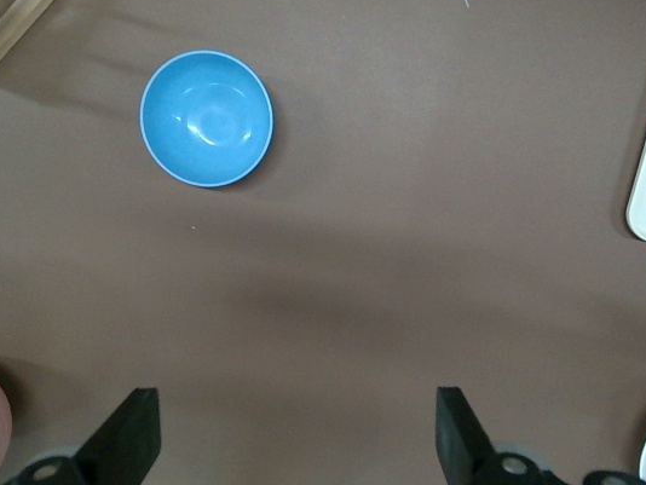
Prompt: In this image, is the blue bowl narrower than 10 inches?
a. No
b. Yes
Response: b. Yes

